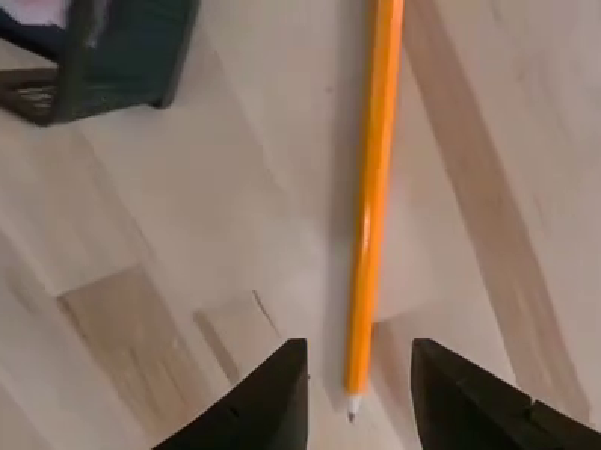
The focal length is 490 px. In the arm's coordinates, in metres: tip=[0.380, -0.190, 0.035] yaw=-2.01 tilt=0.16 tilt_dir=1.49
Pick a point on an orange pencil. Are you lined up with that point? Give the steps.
Orange pencil: at (367, 197)
Where the gripper would land: (376, 284)
Error right in the picture ≈ -0.005 m
Error up in the picture ≈ 0.027 m
Picture right, in the arm's axes = (cos(yaw), sin(yaw)) = (cos(-2.01), sin(-2.01)) = (-0.425, -0.905)
Picture up, in the arm's axes = (-sin(yaw), cos(yaw)) = (0.905, -0.425)
Move = error right × picture right + error up × picture up = -0.005 × (-0.425, -0.905) + 0.027 × (0.905, -0.425) = (0.027, -0.007) m
Goal = tip + move = (0.380, -0.190) + (0.027, -0.007) = (0.407, -0.197) m
Distance to move = √(0.027² + (-0.007)²) = 0.028 m
Lined up (within 0.02 m)? 0.028 ≥ 0.02, so no
